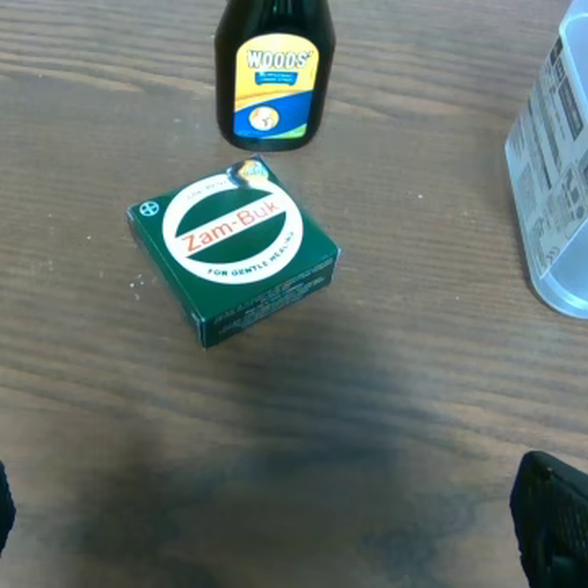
1. Hey, can you tell me if the green Zam-Buk box at pixel (242,252) is narrower than 20 cm?
1. Yes
2. No
1
2. The green Zam-Buk box at pixel (242,252) is the goal: which vertical direction on screen gets the bottle there?
1. up
2. down
2
